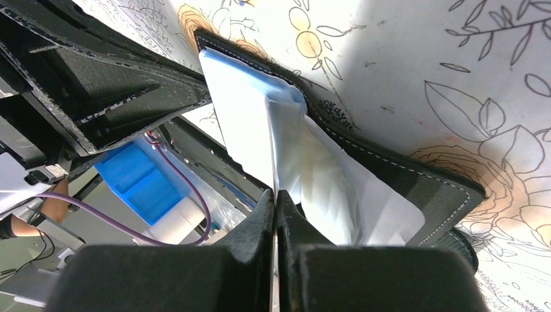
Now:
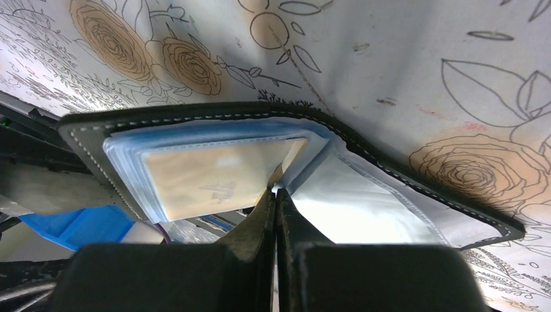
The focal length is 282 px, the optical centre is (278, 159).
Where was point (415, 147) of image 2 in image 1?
[410, 151]
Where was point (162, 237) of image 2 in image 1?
[203, 216]
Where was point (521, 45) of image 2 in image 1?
[476, 77]
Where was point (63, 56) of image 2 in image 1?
[164, 44]
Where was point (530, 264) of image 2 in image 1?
[512, 284]
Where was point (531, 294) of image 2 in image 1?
out of view
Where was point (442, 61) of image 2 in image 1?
[425, 82]
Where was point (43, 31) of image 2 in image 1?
[156, 24]
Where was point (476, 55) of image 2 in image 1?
[447, 80]
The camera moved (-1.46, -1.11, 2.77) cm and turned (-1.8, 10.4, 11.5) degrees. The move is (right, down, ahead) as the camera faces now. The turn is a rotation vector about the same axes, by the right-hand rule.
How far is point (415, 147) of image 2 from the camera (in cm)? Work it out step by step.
In image 1: (410, 151)
Lens distortion: small
With the camera's turn undone = (410, 151) rotated by (1.8, -10.4, -11.5) degrees = (348, 123)
Parallax in x = 348 - 415 = -67 px
Pixels from centre = 348 - 278 = 70 px
Depth = (focal length · move right - pixels from centre · move ahead) / parallax = (282 · (-1.46) - 70 · 2.77) / (-67) = (-411.72 - 193.9) / (-67) = -605.62 / (-67) = 9.0 cm
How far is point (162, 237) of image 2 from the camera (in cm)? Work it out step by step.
In image 1: (203, 216)
Lens distortion: small
With the camera's turn undone = (203, 216) rotated by (1.8, -10.4, -11.5) degrees = (159, 230)
Parallax in y = 230 - 237 = -7 px, too small to triangulate
Estimated depth ≈ 67.4 cm
